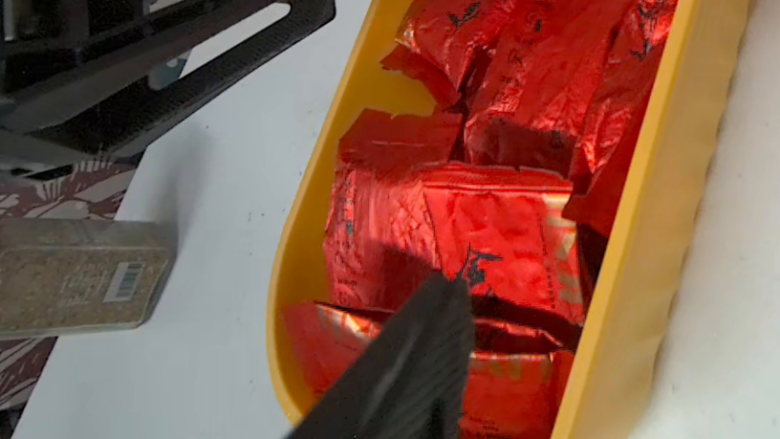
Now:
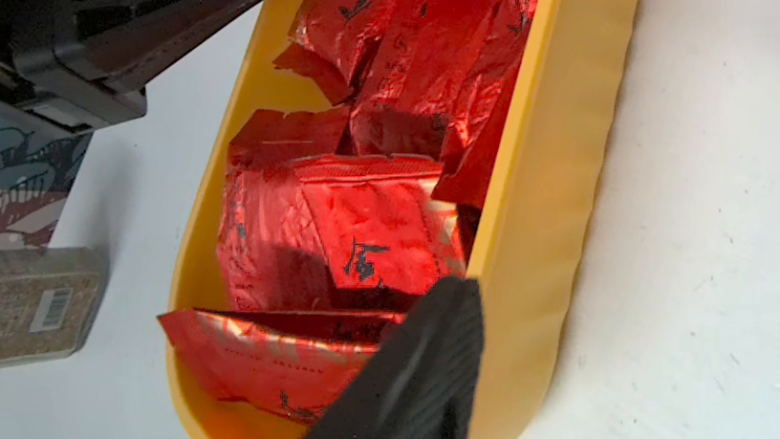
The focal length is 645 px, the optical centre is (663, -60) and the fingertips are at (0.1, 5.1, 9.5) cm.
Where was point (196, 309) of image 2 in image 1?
[317, 303]
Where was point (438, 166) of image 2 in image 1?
[566, 184]
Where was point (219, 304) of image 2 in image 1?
[329, 298]
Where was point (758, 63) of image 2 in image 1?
out of view
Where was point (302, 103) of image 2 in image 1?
[411, 106]
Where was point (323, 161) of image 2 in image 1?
[448, 167]
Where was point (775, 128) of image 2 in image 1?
out of view
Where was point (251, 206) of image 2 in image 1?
[361, 204]
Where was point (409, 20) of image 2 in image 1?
[523, 35]
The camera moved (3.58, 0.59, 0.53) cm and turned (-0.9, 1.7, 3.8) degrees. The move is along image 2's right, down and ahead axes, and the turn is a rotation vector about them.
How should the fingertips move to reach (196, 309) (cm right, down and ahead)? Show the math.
Same point in image 1: (317, 303)
Lens distortion: small
With the camera's turn undone = (317, 303) rotated by (0.9, -1.7, -3.8) degrees = (320, 318)
Shift in x = 320 - 196 = 124 px
Pixels from centre = 320 - 663 = -343 px
Depth = (focal length * move right - pixels from centre * move ahead) / shift = (645 * 3.58 - (-343) * 0.53) / 124 = (2309.1 - (-181.79)) / 124 = 2490.89 / 124 = 20.1 cm
Right of the camera: about -14.6 cm
Down from the camera: about 10.8 cm
Offset = (right, down, depth) - fingertips = (-14.6, 10.8, 20.1) - (0.1, 5.1, 9.5) = (-14.7, 5.7, 10.6) cm
Between the fingers? no
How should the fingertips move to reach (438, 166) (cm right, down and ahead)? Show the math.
Same point in image 1: (566, 184)
Lens distortion: small
With the camera's turn undone = (566, 184) rotated by (0.9, -1.7, -3.8) degrees = (563, 180)
Shift in x = 563 - 438 = 125 px
Pixels from centre = 563 - 663 = -100 px
Depth = (focal length * move right - pixels from centre * move ahead) / shift = (645 * 3.58 - (-100) * 0.53) / 125 = (2309.1 - (-53)) / 125 = 2362.1 / 125 = 18.9 cm
Right of the camera: about -6.6 cm
Down from the camera: about 6.2 cm
Offset = (right, down, depth) - fingertips = (-6.6, 6.2, 18.9) - (0.1, 5.1, 9.5) = (-6.7, 1.1, 9.4) cm
Between the fingers? no
